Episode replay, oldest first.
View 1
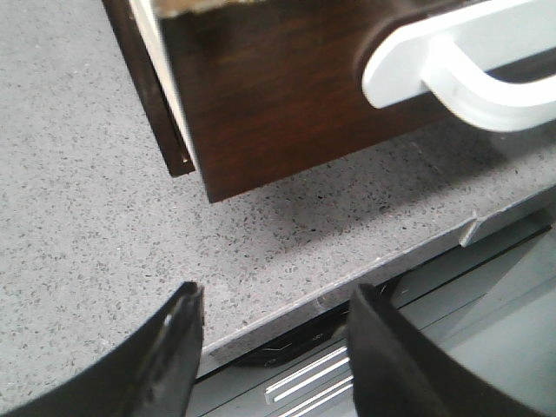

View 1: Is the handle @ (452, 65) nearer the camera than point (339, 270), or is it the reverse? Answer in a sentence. The handle @ (452, 65) is nearer.
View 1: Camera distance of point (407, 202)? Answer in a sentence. The camera is 290 mm from point (407, 202).
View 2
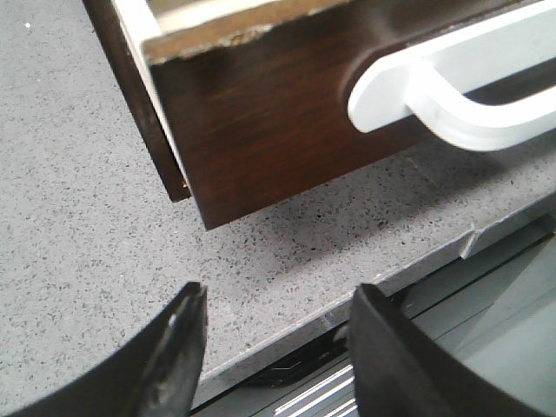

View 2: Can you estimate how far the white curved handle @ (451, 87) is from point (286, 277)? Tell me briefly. 172 mm
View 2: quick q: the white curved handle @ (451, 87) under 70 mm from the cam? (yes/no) no
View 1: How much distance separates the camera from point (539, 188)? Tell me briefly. Around 295 mm.
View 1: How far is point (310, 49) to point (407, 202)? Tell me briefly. Roughly 196 mm in a straight line.
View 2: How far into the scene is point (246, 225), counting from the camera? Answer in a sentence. It's about 297 mm away.
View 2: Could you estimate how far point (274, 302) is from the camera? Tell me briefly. 263 mm from the camera.
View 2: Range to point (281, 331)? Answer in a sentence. I'd say 253 mm.
